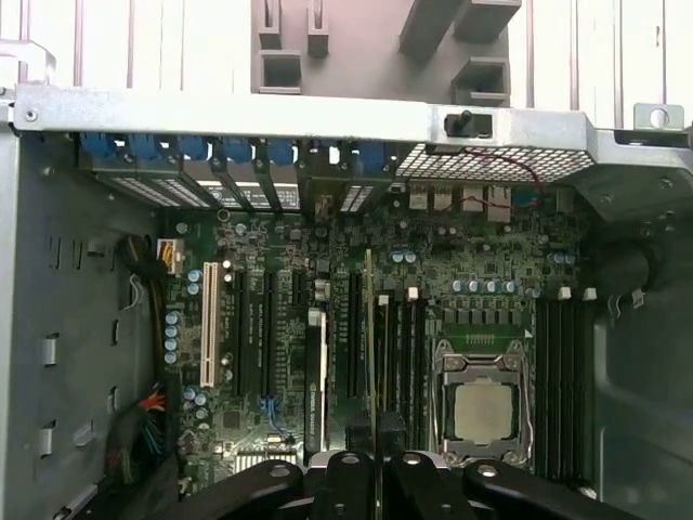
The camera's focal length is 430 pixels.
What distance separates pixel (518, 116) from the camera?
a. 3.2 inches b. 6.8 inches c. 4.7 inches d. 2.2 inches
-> b
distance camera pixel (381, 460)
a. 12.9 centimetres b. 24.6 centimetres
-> a
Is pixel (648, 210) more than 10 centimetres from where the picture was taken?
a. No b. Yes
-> b
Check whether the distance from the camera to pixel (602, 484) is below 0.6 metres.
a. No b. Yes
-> b
